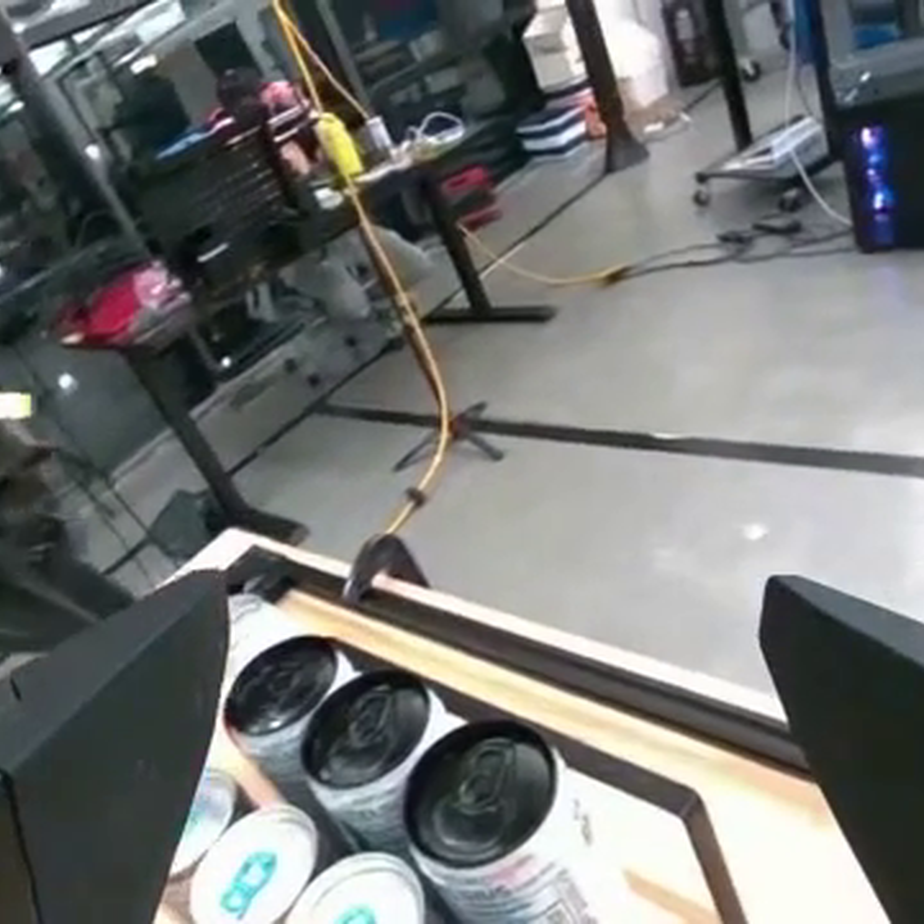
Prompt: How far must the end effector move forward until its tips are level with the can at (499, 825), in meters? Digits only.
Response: 0.104

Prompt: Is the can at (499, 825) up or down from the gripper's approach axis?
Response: down

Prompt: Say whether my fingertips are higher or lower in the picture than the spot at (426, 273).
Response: lower

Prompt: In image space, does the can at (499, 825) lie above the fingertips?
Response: no

